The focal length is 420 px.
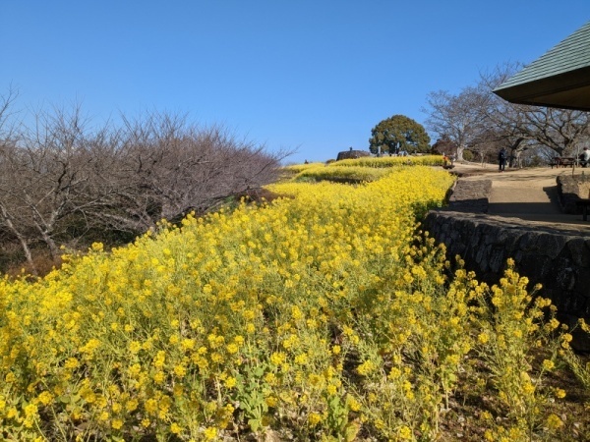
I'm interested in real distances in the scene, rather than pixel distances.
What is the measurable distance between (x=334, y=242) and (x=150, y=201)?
6.91 m

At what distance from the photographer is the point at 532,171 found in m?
16.9

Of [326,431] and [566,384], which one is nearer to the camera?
[326,431]

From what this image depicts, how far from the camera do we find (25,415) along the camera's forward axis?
2506 mm

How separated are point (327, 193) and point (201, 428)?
10.8 metres

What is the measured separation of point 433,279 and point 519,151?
97.9ft

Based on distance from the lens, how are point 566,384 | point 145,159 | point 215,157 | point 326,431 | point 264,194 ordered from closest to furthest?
point 326,431, point 566,384, point 145,159, point 215,157, point 264,194

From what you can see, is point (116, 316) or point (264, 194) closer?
point (116, 316)

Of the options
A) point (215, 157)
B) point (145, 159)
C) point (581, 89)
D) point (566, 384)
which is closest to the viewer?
point (566, 384)

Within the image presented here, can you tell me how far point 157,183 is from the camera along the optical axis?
10.1 meters

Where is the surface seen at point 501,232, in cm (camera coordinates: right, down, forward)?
(231, 13, 474)

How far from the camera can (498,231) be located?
15.8 feet

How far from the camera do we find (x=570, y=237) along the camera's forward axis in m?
3.89

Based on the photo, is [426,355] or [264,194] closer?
[426,355]

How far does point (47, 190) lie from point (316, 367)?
8011mm

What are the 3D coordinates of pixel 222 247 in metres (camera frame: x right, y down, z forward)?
(-0.96, 0.35, 5.64)

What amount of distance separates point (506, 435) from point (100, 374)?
253cm

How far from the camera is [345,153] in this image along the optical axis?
4325cm

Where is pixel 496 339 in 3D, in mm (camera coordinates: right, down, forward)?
(1457, 859, 3066)

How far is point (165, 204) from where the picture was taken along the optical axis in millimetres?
10492

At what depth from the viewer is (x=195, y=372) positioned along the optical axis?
284cm

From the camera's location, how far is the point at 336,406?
2430 mm

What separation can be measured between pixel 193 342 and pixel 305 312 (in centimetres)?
123
